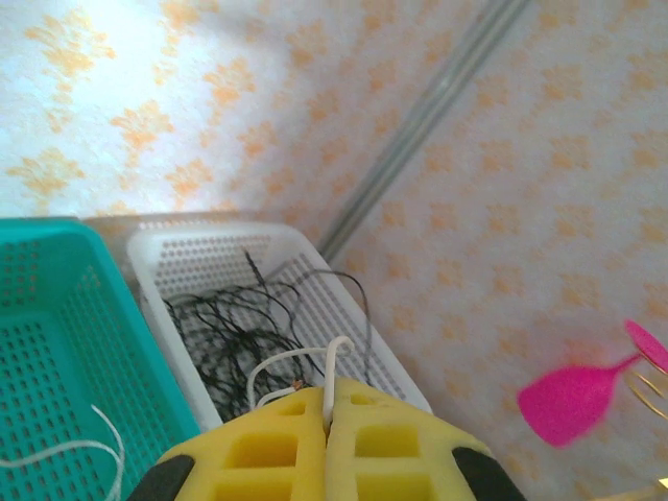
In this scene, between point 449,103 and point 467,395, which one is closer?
point 449,103

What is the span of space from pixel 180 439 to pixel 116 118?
286 mm

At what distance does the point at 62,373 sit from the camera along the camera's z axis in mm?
404

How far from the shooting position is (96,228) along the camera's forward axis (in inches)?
17.67

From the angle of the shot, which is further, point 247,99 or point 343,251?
point 343,251

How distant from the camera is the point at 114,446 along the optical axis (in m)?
0.373

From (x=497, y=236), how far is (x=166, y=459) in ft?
2.057

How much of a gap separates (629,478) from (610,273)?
27.5 cm

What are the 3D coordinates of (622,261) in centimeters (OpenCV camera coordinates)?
(37.8, 1.3, 52.4)

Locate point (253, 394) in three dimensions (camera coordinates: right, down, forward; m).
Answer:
(-0.090, 0.169, 0.486)

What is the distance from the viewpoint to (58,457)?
0.356 m

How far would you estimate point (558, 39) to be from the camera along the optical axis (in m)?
0.538

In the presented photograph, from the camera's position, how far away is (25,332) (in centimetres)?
41.4

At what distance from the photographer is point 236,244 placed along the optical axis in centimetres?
56.1

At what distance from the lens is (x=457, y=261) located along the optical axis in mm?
664

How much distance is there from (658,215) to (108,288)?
0.626 metres

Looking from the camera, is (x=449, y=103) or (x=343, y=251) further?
(x=343, y=251)
